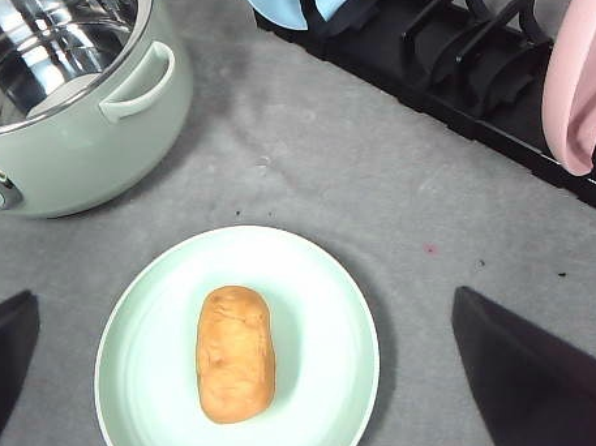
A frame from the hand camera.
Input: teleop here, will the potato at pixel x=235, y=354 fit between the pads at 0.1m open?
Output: yes
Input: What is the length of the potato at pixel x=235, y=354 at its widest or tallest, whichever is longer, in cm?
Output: Somewhere around 8.8cm.
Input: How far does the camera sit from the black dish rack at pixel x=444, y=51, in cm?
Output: 52.6cm from the camera.
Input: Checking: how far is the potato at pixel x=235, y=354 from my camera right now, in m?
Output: 0.380m.
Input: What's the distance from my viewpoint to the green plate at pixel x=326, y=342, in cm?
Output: Roughly 41.7cm.
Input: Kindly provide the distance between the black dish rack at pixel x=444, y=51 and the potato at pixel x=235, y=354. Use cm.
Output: About 32.3cm, straight-line.
